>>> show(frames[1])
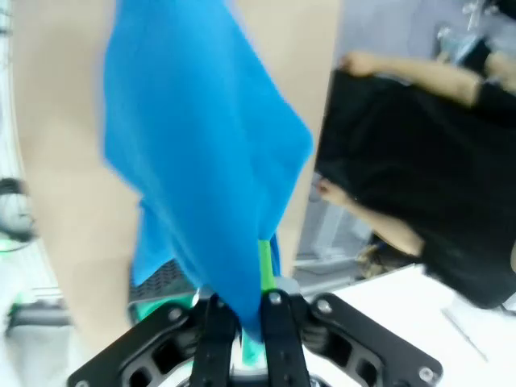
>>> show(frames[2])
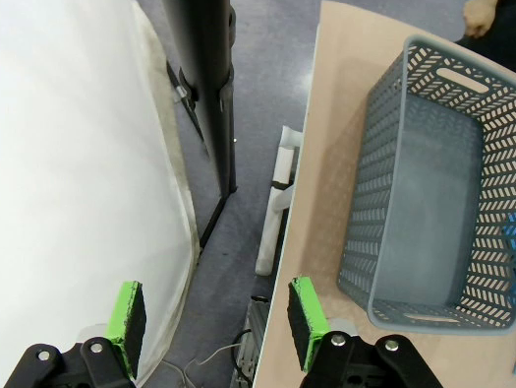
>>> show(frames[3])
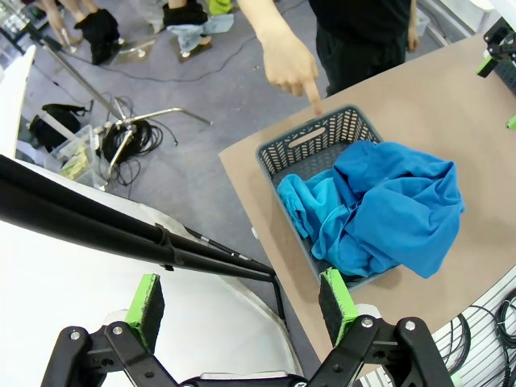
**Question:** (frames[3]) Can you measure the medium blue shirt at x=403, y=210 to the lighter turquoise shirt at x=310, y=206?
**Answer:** Between the medium blue shirt at x=403, y=210 and the lighter turquoise shirt at x=310, y=206, the distance is 0.6 feet.

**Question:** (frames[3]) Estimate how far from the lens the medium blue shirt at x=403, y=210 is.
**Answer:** The medium blue shirt at x=403, y=210 sits 1.2 feet from the camera.

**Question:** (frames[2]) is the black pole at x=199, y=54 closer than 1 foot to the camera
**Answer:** Yes.

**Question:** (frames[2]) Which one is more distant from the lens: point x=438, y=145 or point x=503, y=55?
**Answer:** Of point x=438, y=145 and point x=503, y=55, the one sitting further away is point x=503, y=55.

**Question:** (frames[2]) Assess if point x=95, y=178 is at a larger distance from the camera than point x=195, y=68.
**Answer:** Yes.

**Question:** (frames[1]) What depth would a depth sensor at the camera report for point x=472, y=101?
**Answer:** Point x=472, y=101 appears at a camera distance of 1.5 feet.

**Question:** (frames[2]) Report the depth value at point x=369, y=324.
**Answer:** The distance from the camera to point x=369, y=324 is 1.4 feet.

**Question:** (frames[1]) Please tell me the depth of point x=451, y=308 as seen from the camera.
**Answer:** Measured from the camera, point x=451, y=308 is 4.9 feet away.

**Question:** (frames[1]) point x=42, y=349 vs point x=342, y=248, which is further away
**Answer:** Comparing point x=342, y=248 and point x=42, y=349, the more distant object is point x=342, y=248.

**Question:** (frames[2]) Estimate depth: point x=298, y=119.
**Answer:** The distance from the camera to point x=298, y=119 is 4.4 feet.

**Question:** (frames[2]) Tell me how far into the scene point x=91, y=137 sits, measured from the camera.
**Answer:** In camera coordinates, point x=91, y=137 has a depth of 1.9 feet.

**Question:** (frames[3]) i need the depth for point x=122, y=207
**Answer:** The camera is separated from point x=122, y=207 by 4.5 feet.

